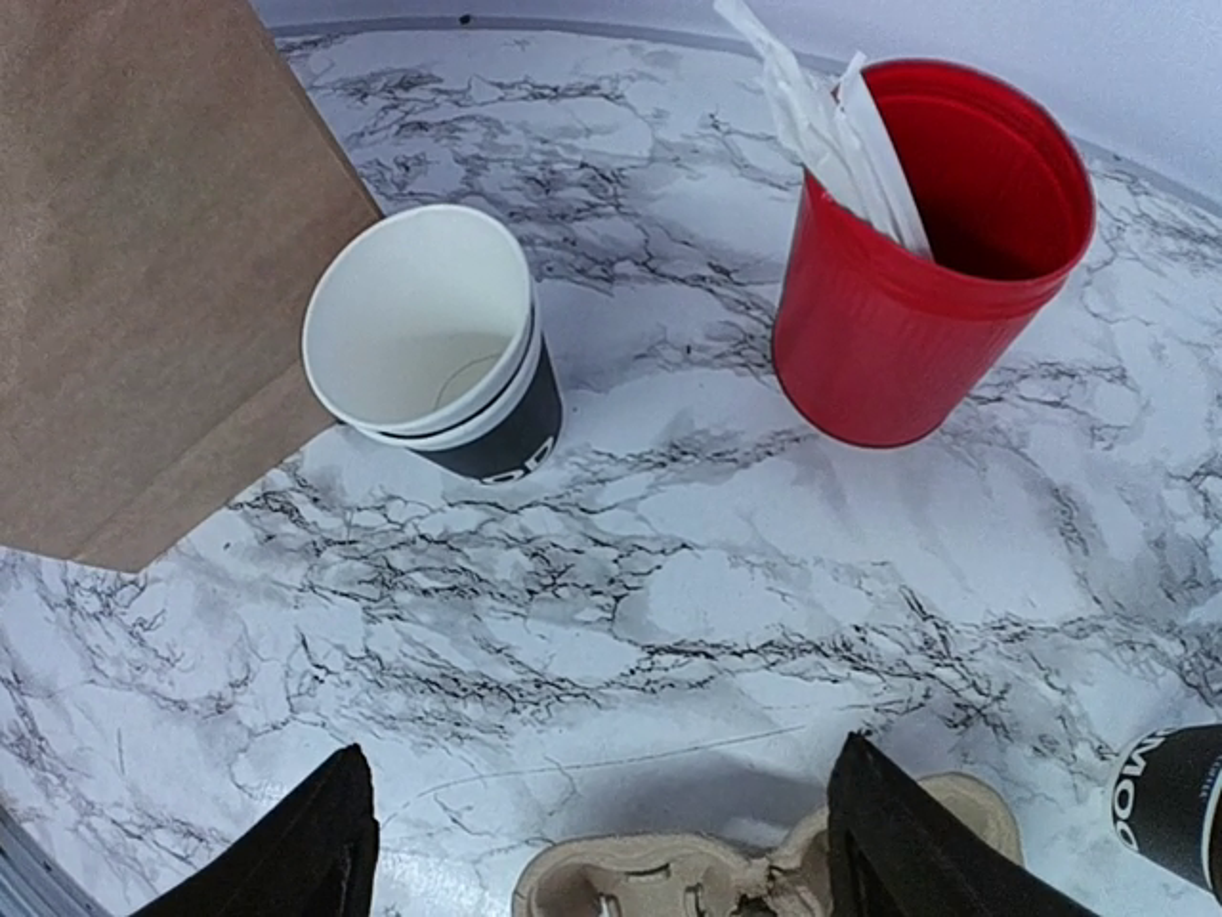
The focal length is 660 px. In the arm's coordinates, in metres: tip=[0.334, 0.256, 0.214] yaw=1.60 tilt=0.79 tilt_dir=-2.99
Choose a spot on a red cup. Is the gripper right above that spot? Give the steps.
Red cup: at (884, 335)
Going straight down, the gripper lands at: (654, 709)
Gap right in the image ≈ 0.089 m
Gap up in the image ≈ 0.125 m
Image right, in the arm's axes = (cos(yaw), sin(yaw)) = (cos(1.60), sin(1.60)) = (-0.029, 1.000)
Image up, in the arm's axes = (-sin(yaw), cos(yaw)) = (-1.000, -0.029)
Move = gap right × image right + gap up × image up = 0.089 × (-0.029, 1.000) + 0.125 × (-1.000, -0.029) = (-0.128, 0.085) m
Goal = tip + move = (0.334, 0.256) + (-0.128, 0.085) = (0.206, 0.341) m
Length of the move = √((-0.128)² + 0.085²) = 0.154 m
Lined up (within 0.02 m)? 0.154 ≥ 0.02, so no
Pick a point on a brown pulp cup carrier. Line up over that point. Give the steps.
Brown pulp cup carrier: at (575, 893)
Going straight down, the gripper lands at: (654, 709)
Gap right in the image ≈ -0.035 m
Gap up in the image ≈ -0.084 m
Image right, in the arm's axes = (cos(yaw), sin(yaw)) = (cos(1.60), sin(1.60)) = (-0.029, 1.000)
Image up, in the arm's axes = (-sin(yaw), cos(yaw)) = (-1.000, -0.029)
Move = gap right × image right + gap up × image up = -0.035 × (-0.029, 1.000) + (-0.084) × (-1.000, -0.029) = (0.085, -0.033) m
Goal = tip + move = (0.334, 0.256) + (0.085, -0.033) = (0.419, 0.223) m
Length of the move = √(0.085² + (-0.033)²) = 0.091 m
Lined up before the move (within 0.02 m)? 0.091 ≥ 0.02, so no
